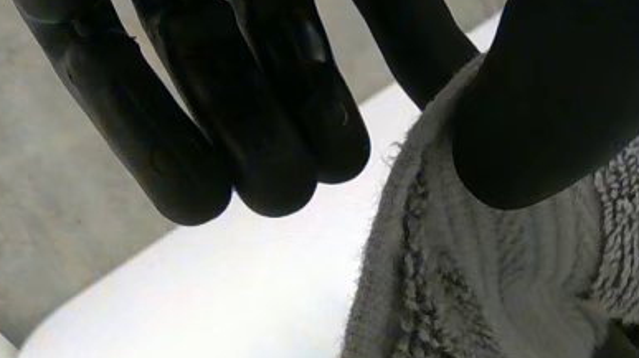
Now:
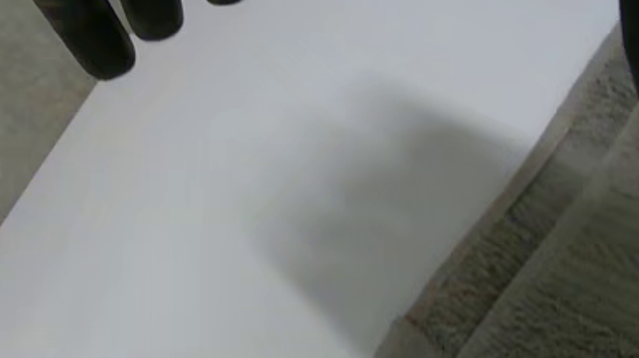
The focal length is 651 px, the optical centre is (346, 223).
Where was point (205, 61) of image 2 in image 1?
[338, 210]
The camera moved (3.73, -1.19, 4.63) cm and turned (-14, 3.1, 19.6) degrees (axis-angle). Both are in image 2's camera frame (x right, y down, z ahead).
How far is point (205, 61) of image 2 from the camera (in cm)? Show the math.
In image 1: (338, 210)
Lens distortion: small
With the camera's turn undone = (338, 210) rotated by (14, -3.1, -19.6) degrees = (271, 60)
Parallax in x = 271 - 205 = 66 px
Pixels from centre = 271 - 346 = -75 px
Depth = (focal length * move right - pixels from centre * move ahead) / parallax = (651 * 3.73 - (-75) * 4.63) / 66 = (2428.23 - (-347.25)) / 66 = 2775.48 / 66 = 42.1 cm
